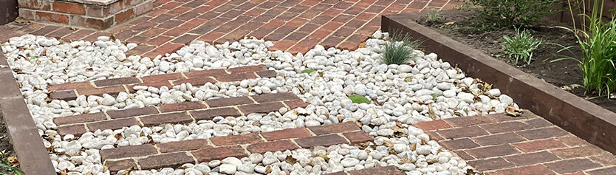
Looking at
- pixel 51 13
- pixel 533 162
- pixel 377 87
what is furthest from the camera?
pixel 51 13

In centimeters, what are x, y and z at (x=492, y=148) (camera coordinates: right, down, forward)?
(92, 31, 465)

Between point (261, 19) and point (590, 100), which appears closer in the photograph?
point (590, 100)

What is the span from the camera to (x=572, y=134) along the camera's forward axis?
4891mm

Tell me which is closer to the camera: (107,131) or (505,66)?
(107,131)

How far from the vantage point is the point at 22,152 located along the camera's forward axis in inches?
144

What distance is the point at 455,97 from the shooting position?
17.7 feet

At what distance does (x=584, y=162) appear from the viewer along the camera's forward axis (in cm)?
452

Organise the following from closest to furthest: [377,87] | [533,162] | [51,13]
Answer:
1. [533,162]
2. [377,87]
3. [51,13]

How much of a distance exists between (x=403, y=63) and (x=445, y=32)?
531mm

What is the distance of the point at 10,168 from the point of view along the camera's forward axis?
3.38 metres

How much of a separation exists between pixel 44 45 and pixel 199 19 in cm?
129

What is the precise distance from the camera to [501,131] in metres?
4.90

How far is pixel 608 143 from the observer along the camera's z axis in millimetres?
4642

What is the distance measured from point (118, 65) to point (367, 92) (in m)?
1.62

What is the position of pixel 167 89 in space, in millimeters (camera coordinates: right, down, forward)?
(-824, 13, 5374)

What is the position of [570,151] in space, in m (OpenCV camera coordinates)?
(1.30, 0.32, 4.66)

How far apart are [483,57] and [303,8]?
2142mm

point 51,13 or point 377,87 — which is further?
point 51,13

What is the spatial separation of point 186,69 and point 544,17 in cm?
274

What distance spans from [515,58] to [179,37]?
2322 mm

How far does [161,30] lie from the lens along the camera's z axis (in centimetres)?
666

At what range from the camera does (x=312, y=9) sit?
24.6 ft
